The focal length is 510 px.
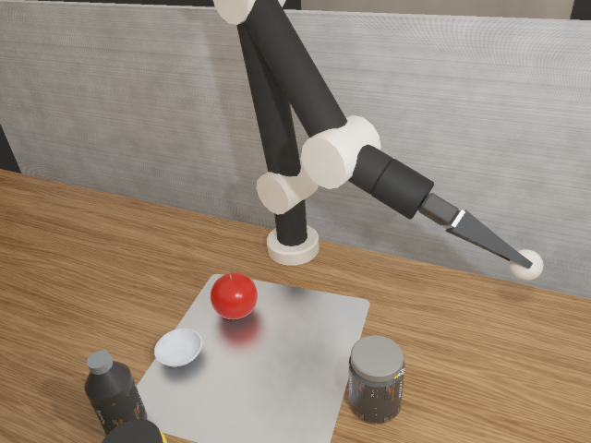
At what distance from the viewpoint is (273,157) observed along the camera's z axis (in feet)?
2.986

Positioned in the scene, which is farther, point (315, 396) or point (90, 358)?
point (315, 396)

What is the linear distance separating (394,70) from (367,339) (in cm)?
52.7

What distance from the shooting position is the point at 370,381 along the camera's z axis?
2.206 ft

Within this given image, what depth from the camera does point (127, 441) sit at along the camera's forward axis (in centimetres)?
59.7

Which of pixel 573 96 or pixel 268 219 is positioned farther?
pixel 268 219

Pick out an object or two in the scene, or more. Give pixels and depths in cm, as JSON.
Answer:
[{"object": "bowl", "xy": [178, 347], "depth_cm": 85.8}, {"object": "ball", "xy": [525, 271], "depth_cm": 68.3}, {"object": "bottle", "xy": [112, 391], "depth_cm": 67.2}, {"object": "jar", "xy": [376, 378], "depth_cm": 66.5}]

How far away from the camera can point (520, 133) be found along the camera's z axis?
0.931m

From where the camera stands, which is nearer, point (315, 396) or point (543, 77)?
point (315, 396)

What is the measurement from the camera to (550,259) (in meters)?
1.046

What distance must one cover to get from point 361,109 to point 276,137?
241mm

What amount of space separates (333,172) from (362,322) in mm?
299

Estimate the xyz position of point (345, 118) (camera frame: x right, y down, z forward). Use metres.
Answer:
(0.074, -0.152, 0.748)

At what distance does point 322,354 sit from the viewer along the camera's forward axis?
2.720 ft

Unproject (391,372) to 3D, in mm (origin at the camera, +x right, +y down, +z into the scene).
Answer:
(126, 198, 664)

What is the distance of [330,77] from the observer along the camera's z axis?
1030 millimetres

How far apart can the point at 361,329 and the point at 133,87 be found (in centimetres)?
83.9

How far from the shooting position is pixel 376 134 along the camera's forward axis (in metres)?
0.749
